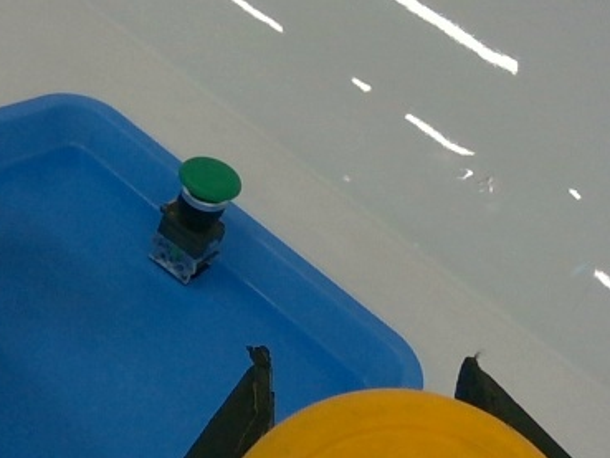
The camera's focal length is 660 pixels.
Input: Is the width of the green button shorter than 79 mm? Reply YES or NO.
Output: YES
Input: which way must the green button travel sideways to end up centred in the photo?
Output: right
